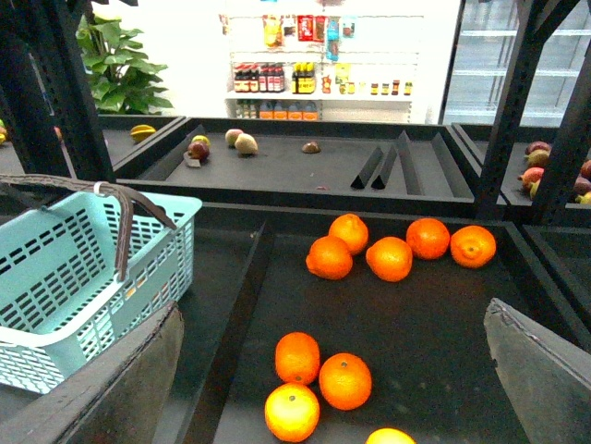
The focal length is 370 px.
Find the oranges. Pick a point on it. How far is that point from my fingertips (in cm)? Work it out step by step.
Where the fingertips would meet: pixel (324, 309), depth ≈ 10.0 cm
Oranges: pixel (343, 379), depth ≈ 52.8 cm
Forward = object depth − fingertip depth = 52.8 − 10.0 = 42.8 cm
Right of the fingertips ≈ 6.1 cm
Down from the fingertips ≈ 19.8 cm
Distance = √(forward² + right² + down²) = √(42.8² + 6.1² + 19.8²) = 47.6 cm
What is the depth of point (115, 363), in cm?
7.4
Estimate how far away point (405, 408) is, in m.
0.543
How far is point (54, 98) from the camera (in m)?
0.832
